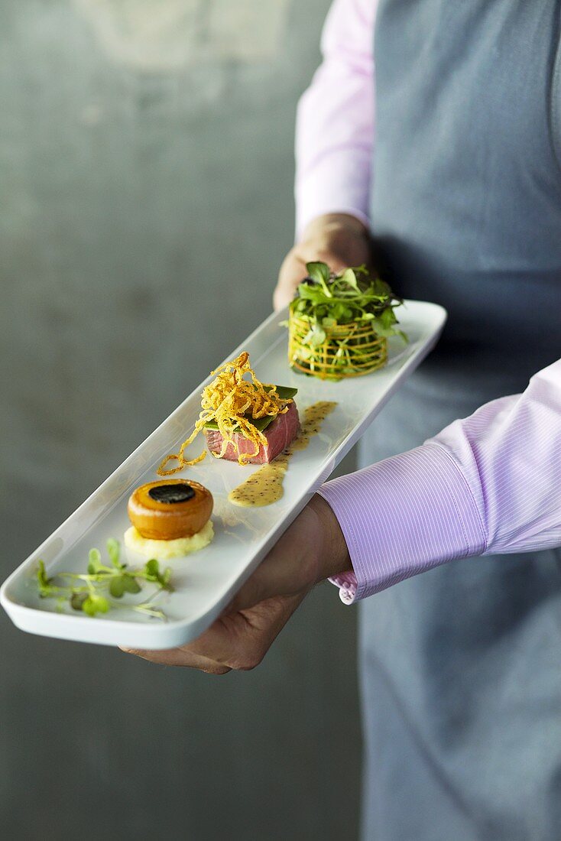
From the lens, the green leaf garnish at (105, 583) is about 28.9 inches away.
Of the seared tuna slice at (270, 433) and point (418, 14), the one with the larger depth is point (418, 14).
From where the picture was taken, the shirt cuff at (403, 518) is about 32.6 inches away.
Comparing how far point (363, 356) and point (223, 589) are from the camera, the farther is point (363, 356).
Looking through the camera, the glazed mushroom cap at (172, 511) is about 29.7 inches away.
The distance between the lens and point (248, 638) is 31.5 inches.
